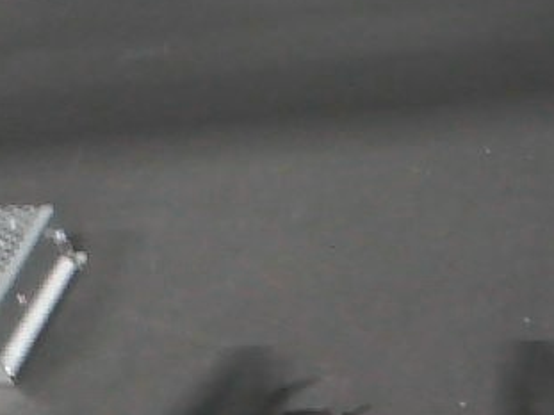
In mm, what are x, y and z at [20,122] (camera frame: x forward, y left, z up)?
(707, 193, 66)

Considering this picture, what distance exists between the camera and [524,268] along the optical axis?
46.6 cm

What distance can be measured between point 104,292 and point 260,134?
6.39 inches

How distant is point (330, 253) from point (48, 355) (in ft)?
0.528

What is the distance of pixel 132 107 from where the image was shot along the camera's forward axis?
2.256 ft

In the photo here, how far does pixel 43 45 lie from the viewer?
0.808 m

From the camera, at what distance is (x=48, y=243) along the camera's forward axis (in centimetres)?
53.0

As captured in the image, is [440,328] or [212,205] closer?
[440,328]

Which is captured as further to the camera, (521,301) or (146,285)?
(146,285)

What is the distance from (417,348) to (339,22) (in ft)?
1.201

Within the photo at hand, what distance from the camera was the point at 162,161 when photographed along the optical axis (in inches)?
24.51

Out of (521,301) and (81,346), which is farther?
(81,346)

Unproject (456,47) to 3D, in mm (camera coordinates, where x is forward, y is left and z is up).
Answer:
(656, -136, 122)

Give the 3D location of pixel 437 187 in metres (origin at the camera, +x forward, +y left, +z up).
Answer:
(0.534, -0.098, 0.012)

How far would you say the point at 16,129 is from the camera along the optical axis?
69.9 cm

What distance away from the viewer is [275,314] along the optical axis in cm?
48.4

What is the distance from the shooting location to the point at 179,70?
72.0cm

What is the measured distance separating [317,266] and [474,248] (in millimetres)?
90

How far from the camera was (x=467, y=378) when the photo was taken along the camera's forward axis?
420mm

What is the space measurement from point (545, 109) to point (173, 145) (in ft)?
0.851

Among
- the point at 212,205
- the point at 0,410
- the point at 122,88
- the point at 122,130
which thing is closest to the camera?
the point at 0,410

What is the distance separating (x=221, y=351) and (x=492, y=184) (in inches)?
7.46

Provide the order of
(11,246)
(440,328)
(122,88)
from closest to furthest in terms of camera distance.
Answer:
(440,328) < (11,246) < (122,88)
